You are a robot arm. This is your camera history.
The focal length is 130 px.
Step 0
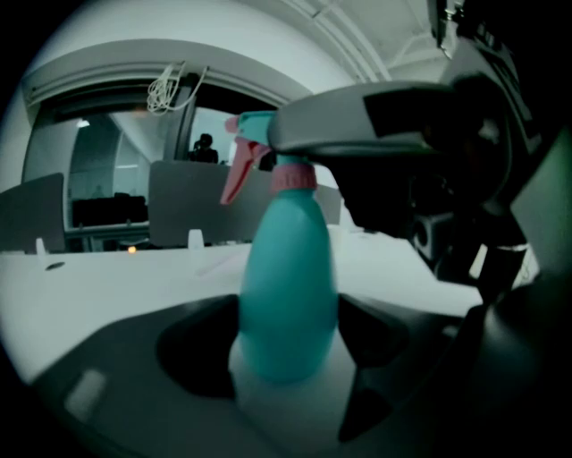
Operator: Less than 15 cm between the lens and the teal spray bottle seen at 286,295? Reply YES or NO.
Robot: YES
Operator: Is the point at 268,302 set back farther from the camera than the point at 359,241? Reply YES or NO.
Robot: NO
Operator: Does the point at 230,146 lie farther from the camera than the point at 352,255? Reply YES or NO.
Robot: YES
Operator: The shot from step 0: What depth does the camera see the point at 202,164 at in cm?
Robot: 32.1 cm
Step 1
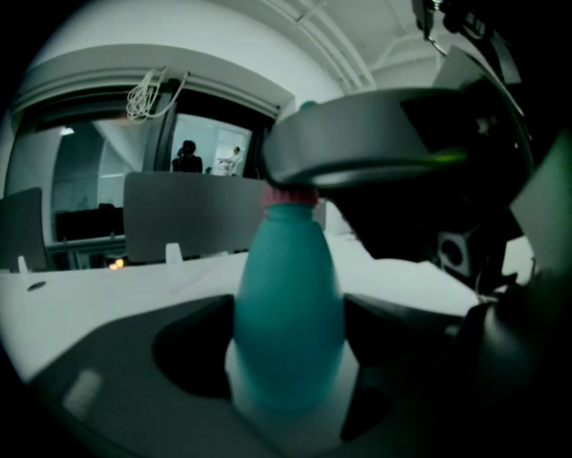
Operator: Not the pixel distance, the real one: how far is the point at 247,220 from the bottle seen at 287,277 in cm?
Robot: 39.7 cm
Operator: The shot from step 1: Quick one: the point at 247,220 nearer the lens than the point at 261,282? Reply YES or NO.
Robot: NO
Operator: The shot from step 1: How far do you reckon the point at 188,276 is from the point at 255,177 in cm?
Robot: 95.6 cm
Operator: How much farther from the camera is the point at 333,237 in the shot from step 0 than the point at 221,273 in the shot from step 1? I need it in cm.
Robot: 8.5 cm
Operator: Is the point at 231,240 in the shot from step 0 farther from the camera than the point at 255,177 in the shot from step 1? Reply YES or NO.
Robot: NO
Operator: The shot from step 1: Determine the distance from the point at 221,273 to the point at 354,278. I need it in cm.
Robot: 30.2 cm
